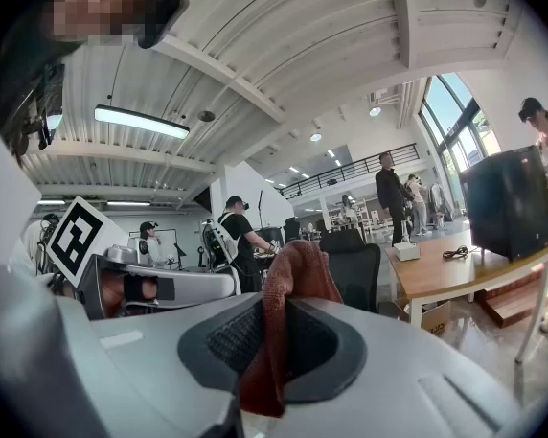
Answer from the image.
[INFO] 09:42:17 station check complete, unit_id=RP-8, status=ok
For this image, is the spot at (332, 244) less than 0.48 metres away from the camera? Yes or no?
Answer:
No.
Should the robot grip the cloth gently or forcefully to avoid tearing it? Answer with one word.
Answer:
Gently
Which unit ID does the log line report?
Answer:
RP-8
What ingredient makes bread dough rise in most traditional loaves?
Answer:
Yeast
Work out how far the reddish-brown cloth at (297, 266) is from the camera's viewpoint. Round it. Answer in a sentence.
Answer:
It's 0.1 metres away.
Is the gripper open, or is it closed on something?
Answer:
It looks closed on a piece of cloth.
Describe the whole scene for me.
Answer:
This is a wide, fisheye view of a bright indoor workspace with a white ribbed ceiling, an upper railing and large windows. Several people are standing or working around the room, and a wooden-topped table with a black box-shaped object on it is on the right. In the foreground, a reddish-brown cloth hangs between dark gripper fingers.
